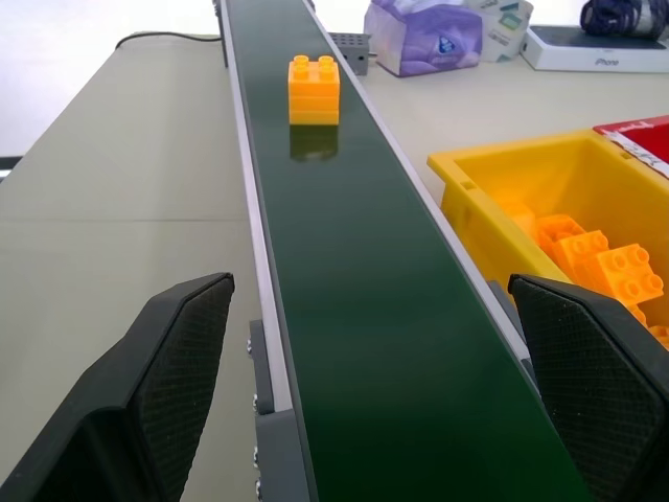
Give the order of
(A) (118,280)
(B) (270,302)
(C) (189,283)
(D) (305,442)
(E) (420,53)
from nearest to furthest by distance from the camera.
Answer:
(C) (189,283)
(D) (305,442)
(B) (270,302)
(A) (118,280)
(E) (420,53)

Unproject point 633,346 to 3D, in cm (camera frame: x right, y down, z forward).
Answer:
(4.7, 1.5, 6.4)

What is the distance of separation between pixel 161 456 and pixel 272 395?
0.221ft

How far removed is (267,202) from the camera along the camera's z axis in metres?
0.19

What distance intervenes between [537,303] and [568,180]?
0.717ft

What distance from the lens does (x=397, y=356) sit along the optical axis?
138 millimetres

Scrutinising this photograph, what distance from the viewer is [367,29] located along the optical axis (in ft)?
1.68

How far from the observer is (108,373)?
0.06m

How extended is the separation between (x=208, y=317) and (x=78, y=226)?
0.26 metres

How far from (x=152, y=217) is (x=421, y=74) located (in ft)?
1.18

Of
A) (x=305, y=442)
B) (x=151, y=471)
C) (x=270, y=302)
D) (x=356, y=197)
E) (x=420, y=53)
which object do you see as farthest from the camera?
(x=420, y=53)

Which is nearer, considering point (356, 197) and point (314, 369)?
point (314, 369)

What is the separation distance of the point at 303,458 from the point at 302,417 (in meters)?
0.01

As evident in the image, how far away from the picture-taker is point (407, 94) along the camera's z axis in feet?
1.50

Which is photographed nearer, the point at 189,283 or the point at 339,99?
the point at 189,283

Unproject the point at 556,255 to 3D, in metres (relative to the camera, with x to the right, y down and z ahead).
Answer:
(0.131, 0.002, 0.243)

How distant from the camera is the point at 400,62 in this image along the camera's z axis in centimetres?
47.1

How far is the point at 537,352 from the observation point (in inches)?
3.57

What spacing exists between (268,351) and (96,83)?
45.3 cm

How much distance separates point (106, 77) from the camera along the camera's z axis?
46.0cm

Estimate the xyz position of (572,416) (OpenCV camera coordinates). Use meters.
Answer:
(0.044, 0.031, 0.076)

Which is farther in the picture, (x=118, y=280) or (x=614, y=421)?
(x=118, y=280)

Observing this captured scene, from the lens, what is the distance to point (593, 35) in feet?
1.79
